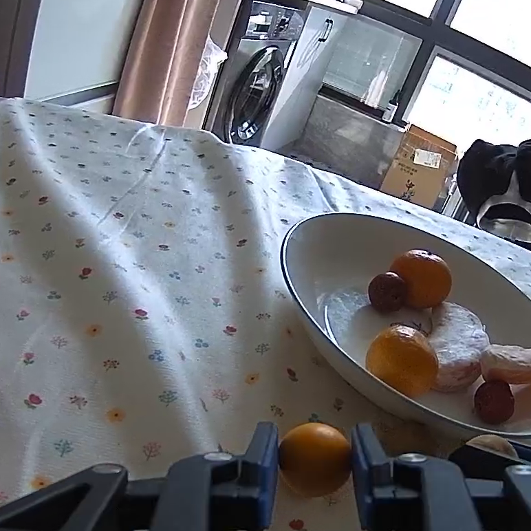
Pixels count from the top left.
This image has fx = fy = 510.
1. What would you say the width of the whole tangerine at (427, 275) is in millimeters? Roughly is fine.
approx. 32 mm
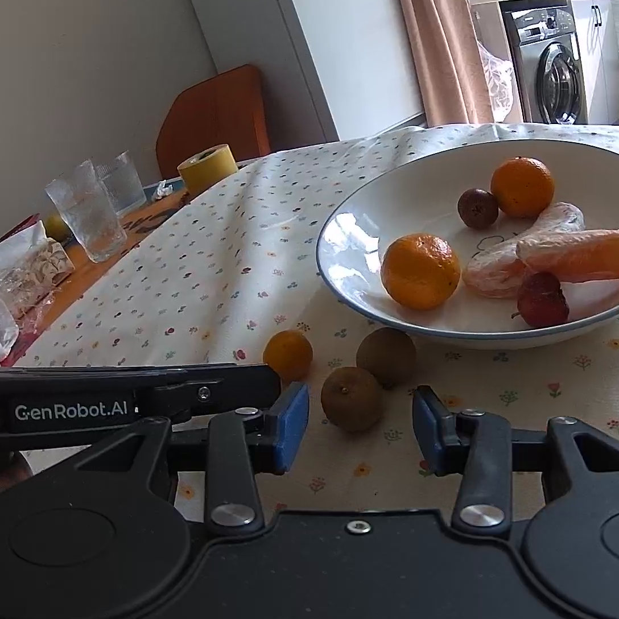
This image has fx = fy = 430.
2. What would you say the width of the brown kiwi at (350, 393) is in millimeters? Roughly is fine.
approx. 25 mm
